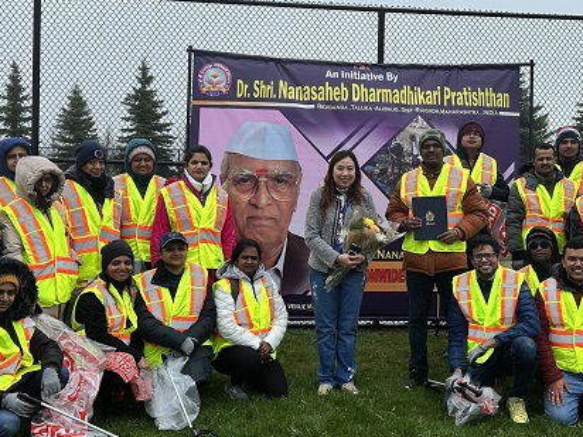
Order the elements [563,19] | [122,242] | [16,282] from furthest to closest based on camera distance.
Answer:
[563,19], [122,242], [16,282]

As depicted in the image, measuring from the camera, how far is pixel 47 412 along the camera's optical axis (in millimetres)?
4327

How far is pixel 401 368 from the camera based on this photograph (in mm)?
6135

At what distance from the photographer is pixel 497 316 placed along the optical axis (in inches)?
198

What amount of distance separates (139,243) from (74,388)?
1516 millimetres

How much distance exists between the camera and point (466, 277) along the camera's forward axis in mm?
5195

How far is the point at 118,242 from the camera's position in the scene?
207 inches

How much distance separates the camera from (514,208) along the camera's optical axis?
5.82 m

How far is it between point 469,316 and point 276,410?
157 centimetres

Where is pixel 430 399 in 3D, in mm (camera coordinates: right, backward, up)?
(1066, -5283, -1372)

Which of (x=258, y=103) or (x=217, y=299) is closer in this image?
(x=217, y=299)

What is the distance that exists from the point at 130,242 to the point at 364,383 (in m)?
2.24

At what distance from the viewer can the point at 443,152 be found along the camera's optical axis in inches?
214

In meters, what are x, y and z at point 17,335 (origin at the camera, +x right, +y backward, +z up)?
(-1.65, -4.39, -0.70)

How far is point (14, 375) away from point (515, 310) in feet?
11.1

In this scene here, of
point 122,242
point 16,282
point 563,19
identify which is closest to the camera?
point 16,282

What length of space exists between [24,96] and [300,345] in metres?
3.55

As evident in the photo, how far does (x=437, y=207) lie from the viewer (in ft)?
17.7

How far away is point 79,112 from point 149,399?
3069 millimetres

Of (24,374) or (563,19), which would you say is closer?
(24,374)

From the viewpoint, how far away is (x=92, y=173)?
5619 mm

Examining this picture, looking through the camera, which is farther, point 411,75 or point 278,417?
point 411,75

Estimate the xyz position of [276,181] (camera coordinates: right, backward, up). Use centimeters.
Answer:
(-14, -699, 38)
